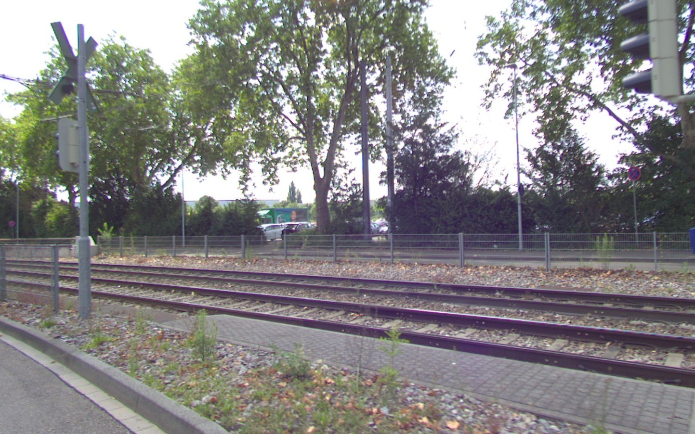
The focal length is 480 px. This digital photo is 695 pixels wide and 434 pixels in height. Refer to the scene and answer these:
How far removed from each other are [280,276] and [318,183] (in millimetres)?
14996

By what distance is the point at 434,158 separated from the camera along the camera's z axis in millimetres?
24387

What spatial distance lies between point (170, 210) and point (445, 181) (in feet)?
86.8

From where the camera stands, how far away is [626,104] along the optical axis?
66.2 ft

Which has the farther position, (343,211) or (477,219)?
(343,211)

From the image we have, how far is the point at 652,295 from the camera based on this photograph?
32.1 feet

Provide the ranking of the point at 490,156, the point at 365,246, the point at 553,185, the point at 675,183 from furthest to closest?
the point at 365,246
the point at 490,156
the point at 553,185
the point at 675,183

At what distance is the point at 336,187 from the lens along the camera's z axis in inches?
1178

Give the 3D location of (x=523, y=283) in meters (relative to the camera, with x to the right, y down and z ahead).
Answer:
(4.63, 1.70, 12.35)

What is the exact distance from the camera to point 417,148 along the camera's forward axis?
25.4 m

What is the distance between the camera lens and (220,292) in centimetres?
1349

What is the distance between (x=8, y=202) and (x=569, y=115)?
69009 mm

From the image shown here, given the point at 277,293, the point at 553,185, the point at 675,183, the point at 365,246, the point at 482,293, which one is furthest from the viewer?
the point at 365,246

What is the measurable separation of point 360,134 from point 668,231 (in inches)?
859

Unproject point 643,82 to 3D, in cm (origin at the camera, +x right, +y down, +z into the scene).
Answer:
(224, -99, 350)

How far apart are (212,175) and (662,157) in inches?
1344

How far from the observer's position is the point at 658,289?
405 inches

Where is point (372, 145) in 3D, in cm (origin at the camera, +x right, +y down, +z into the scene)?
(203, -547, 3777)

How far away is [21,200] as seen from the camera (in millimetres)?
64989

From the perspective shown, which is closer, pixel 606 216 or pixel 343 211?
pixel 606 216

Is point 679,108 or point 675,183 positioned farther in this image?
point 679,108

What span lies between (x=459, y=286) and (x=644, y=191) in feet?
42.8

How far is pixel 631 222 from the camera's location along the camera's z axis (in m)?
21.4
